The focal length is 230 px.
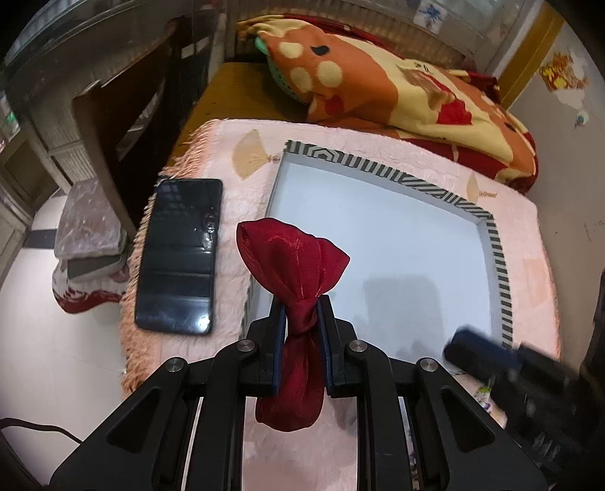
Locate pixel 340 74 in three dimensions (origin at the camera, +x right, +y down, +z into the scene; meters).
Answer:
(0.049, -0.206, 0.219)

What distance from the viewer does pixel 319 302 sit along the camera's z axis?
0.353ft

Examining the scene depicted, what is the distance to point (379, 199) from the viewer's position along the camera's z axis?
270 mm

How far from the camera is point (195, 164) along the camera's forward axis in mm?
236

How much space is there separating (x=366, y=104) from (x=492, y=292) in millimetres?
315

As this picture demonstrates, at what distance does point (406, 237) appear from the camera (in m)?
0.255

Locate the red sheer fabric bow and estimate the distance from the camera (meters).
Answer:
[293, 264], 0.105 meters

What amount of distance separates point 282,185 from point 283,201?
21mm

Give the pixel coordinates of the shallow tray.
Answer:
[499,257]

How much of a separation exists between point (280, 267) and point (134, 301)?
0.163 meters

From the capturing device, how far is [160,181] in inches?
8.69

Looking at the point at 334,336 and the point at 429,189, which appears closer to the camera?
the point at 334,336

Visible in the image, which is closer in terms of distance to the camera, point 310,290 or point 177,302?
point 310,290

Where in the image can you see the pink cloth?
[529, 226]

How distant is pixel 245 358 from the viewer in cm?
7.1

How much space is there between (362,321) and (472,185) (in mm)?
328

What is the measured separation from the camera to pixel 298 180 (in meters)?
0.258

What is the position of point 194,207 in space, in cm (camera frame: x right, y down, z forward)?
(-10.4, -3.9, 21.4)

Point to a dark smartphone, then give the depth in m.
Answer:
[179,253], 0.193 m

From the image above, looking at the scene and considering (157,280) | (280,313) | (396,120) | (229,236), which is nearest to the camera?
(280,313)

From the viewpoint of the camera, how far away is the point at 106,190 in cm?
23.7
